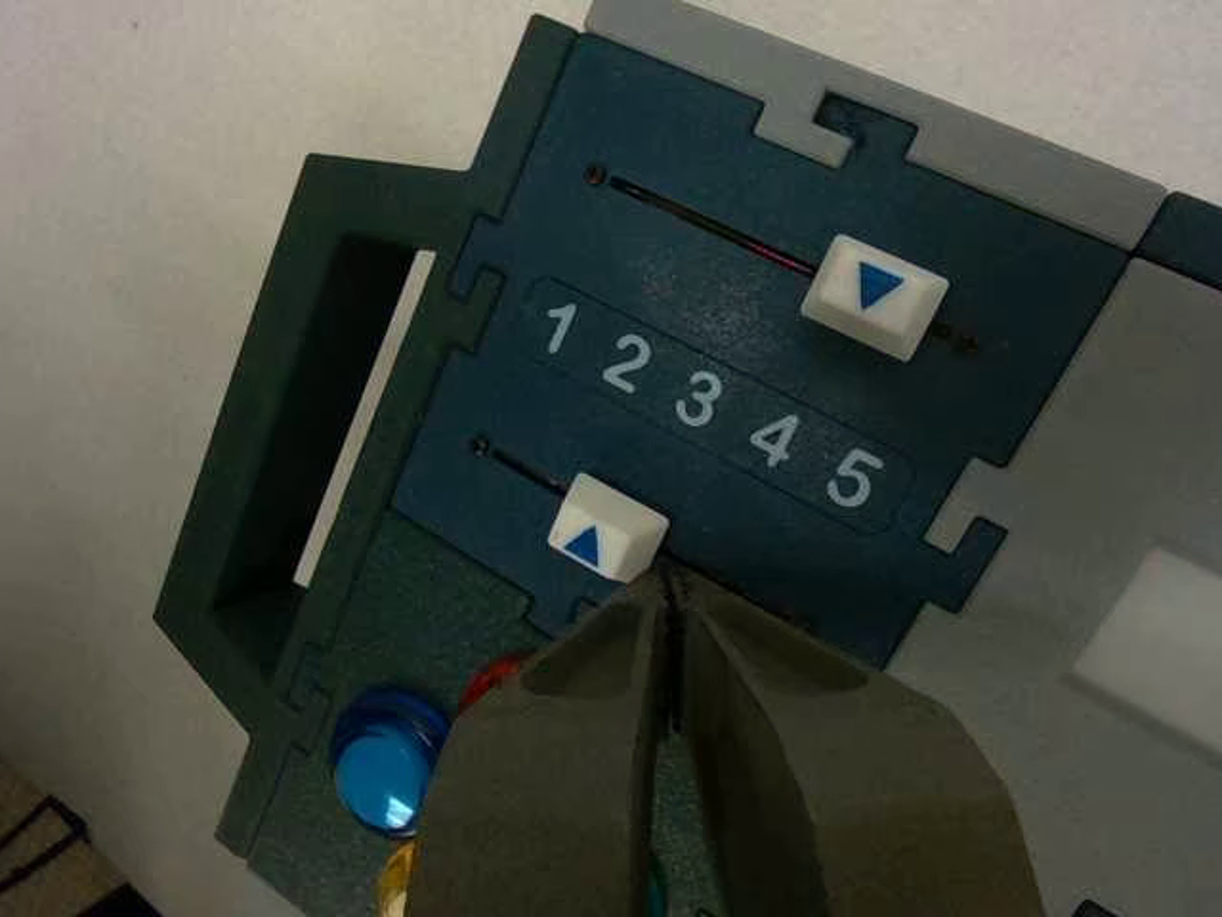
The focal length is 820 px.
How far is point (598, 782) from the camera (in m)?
0.072
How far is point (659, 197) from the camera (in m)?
0.145
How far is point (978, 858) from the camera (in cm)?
7.0
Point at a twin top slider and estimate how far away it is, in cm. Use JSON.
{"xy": [875, 295], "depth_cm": 12.1}
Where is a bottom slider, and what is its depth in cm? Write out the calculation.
Position in the image: (604, 530)
Edges: (560, 508), (654, 555)
Size in pixels = sqrt((654 - 560)^2 + (555 - 508)^2) = 105 px
Actual size ≈ 1.9 cm
Depth = focal length * actual size / size in pixels = 820 * 1.9 / 105 = 14.8 cm
